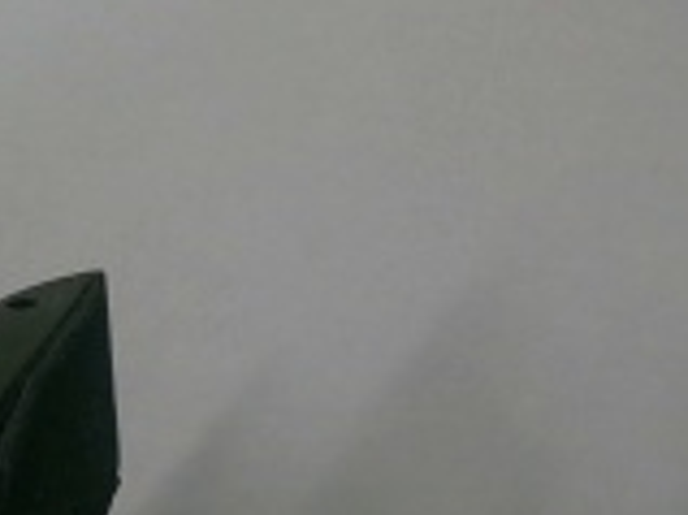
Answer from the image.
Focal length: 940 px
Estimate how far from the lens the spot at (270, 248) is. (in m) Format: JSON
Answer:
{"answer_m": 0.149}
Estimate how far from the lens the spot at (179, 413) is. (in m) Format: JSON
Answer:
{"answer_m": 0.133}
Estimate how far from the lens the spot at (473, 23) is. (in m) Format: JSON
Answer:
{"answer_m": 0.182}
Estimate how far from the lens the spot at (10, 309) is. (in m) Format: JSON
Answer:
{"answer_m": 0.088}
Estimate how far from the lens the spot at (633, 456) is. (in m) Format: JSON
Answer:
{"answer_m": 0.139}
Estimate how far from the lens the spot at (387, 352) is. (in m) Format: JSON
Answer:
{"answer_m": 0.142}
